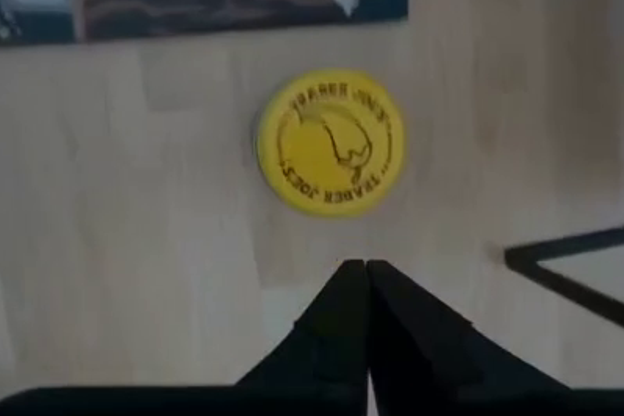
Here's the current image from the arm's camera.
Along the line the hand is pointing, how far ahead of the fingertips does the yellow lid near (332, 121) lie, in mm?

158 millimetres.

